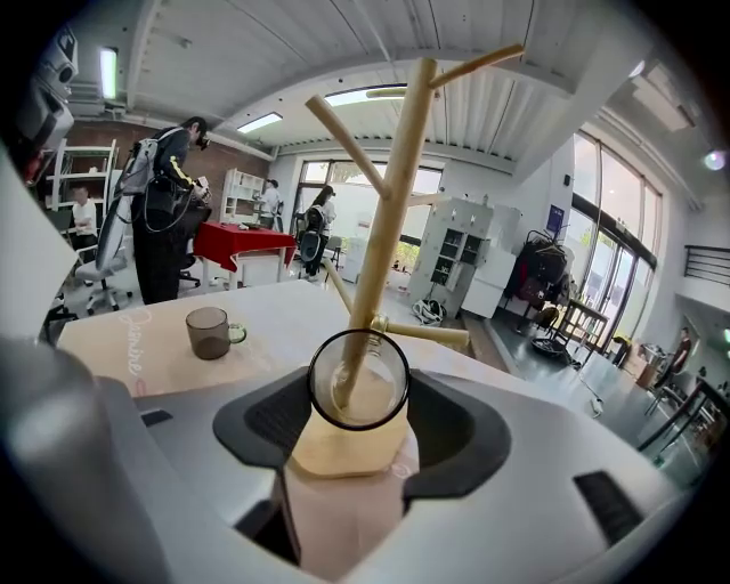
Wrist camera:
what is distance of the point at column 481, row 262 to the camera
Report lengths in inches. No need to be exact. Approximately 84 in.
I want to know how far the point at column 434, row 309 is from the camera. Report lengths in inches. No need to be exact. Roughly 91 in from the viewpoint.
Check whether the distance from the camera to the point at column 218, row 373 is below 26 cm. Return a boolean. True
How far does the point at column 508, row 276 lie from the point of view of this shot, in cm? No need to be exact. Somewhere near 201 cm.
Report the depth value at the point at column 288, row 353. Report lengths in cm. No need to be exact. Approximately 23 cm.
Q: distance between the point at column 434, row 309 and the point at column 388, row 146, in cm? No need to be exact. 306 cm
